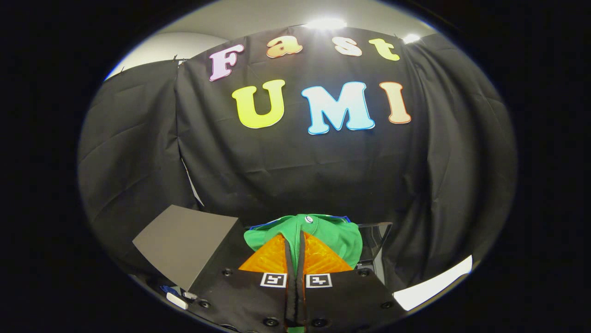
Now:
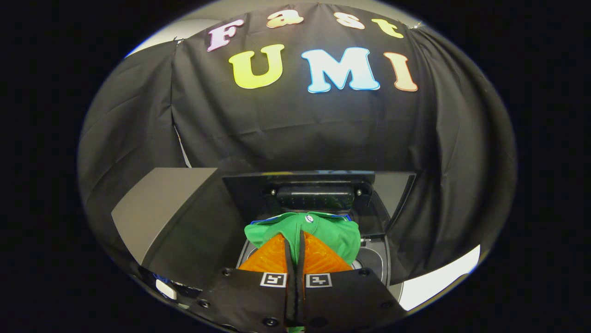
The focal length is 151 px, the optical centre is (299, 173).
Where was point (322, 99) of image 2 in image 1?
[321, 140]
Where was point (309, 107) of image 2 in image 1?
[309, 148]
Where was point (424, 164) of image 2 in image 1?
[417, 190]
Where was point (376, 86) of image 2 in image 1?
[371, 124]
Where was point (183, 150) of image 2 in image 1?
[191, 183]
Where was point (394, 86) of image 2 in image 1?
[388, 121]
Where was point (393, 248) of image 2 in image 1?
[390, 265]
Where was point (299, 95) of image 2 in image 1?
[300, 136]
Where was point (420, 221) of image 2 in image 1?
[415, 242]
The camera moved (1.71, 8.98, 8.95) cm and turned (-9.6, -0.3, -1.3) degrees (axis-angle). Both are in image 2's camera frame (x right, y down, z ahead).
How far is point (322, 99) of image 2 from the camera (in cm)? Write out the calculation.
Match in image 1: (321, 140)
Lens distortion: too large to triangulate
Depth ≈ 65.0 cm
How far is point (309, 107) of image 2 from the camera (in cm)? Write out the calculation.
Match in image 1: (309, 148)
Lens distortion: too large to triangulate
Depth ≈ 68.2 cm
